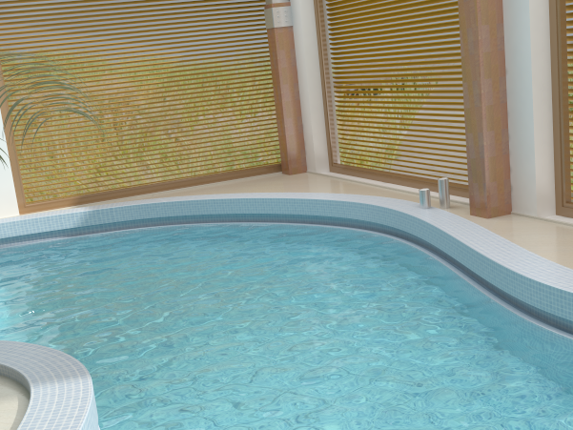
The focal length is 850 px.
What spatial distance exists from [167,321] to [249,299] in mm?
790

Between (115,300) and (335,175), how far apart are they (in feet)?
17.3

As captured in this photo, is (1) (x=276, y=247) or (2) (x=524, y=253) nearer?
(2) (x=524, y=253)

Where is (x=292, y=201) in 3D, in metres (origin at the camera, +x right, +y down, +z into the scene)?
(0.07, -0.16, 10.44)

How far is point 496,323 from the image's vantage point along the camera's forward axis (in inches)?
242

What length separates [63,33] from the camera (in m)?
12.2

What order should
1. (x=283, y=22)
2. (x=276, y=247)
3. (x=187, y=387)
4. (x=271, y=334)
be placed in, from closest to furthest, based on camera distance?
(x=187, y=387)
(x=271, y=334)
(x=276, y=247)
(x=283, y=22)

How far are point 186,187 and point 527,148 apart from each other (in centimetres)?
606

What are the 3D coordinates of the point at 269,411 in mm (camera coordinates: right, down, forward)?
(-103, 1180, 5026)

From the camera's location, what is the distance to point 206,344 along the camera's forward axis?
636 cm

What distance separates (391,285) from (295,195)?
3378mm

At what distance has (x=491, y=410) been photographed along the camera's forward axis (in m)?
4.73

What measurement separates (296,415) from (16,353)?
1970mm

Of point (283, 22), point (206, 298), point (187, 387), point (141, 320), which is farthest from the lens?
point (283, 22)

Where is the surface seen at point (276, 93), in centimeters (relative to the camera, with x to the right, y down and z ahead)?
(-16, -183, 1295)

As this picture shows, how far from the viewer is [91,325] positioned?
23.5ft

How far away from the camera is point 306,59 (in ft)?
41.0

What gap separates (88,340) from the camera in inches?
266

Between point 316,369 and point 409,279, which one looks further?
point 409,279

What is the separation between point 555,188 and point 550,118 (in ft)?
2.21

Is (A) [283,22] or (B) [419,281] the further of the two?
(A) [283,22]

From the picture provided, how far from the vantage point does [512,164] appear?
843 cm

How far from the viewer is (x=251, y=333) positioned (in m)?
6.51
